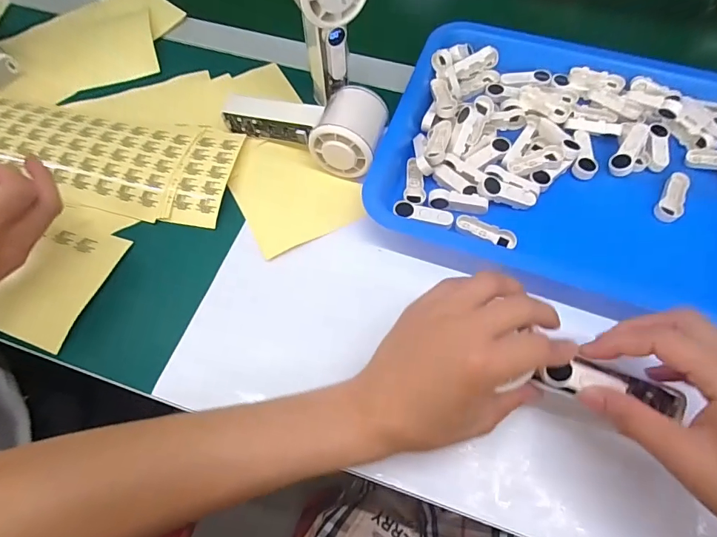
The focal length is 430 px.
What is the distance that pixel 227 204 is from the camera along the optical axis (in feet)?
1.244

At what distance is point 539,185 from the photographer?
1.216ft

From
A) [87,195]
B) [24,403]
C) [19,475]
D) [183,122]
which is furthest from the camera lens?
[24,403]

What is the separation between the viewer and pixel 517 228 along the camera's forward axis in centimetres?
37.9

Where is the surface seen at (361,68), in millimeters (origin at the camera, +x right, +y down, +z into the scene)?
(3, -205, 442)

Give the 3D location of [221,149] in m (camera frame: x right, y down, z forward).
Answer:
(-0.127, -0.110, 0.397)

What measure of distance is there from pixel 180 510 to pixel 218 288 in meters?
0.180

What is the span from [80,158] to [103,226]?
7.0 centimetres

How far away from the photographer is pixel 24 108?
425 millimetres

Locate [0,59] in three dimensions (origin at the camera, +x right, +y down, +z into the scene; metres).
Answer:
(-0.359, -0.210, 0.432)

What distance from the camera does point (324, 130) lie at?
355 mm

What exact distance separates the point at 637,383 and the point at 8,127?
0.564 m

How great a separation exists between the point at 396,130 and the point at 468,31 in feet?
0.469

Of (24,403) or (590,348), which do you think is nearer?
(590,348)

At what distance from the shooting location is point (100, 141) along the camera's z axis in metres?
0.397

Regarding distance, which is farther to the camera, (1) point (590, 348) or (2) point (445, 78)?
(2) point (445, 78)

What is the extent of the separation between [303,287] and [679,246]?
0.322 meters

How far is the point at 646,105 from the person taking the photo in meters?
0.400

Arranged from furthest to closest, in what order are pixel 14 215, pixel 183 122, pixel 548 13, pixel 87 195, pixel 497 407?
1. pixel 548 13
2. pixel 183 122
3. pixel 87 195
4. pixel 14 215
5. pixel 497 407

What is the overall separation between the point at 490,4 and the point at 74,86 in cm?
105.7

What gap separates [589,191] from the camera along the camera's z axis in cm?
38.8

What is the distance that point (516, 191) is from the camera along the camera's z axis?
36.1 cm

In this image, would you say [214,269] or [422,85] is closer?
[214,269]
